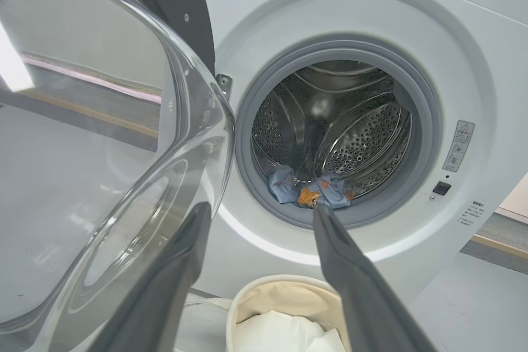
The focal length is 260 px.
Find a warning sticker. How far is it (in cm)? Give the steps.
Pixel: (465, 127)
Edges: (450, 171), (466, 122)
Apparent span = sqrt((466 - 450)^2 + (171 - 122)^2) = 52 px
Physical span ≈ 8.0 cm
Depth = focal length * physical span / apparent span = 260 * 8.0 / 52 = 40.0 cm
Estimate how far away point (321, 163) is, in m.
0.814
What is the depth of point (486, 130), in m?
0.362
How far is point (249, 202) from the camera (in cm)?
50.5
